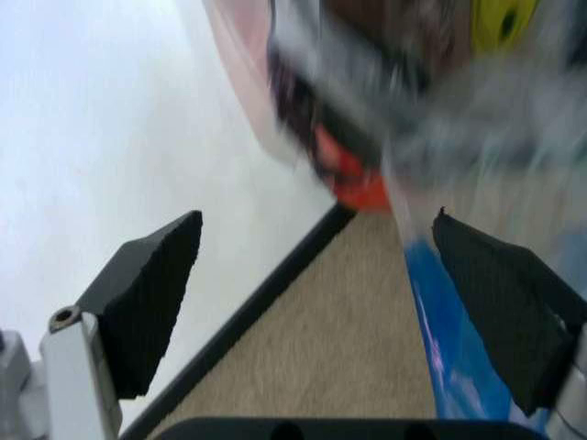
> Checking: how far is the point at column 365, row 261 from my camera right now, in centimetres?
58.7
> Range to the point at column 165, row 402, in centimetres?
63.0
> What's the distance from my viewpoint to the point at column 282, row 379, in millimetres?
566
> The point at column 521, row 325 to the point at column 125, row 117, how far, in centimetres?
44.5
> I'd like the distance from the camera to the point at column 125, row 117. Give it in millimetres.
397
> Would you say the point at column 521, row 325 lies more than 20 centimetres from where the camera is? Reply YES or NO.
NO
